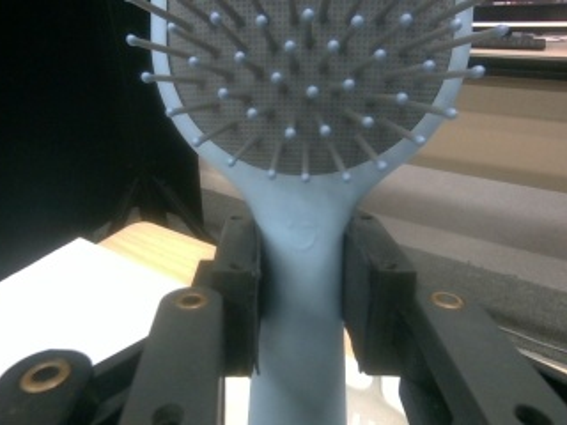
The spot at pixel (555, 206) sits 7 feet from the camera.
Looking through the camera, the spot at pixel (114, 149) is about 4 feet away.
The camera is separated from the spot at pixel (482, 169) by 5 feet.
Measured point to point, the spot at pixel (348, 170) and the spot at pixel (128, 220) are 5 feet apart.
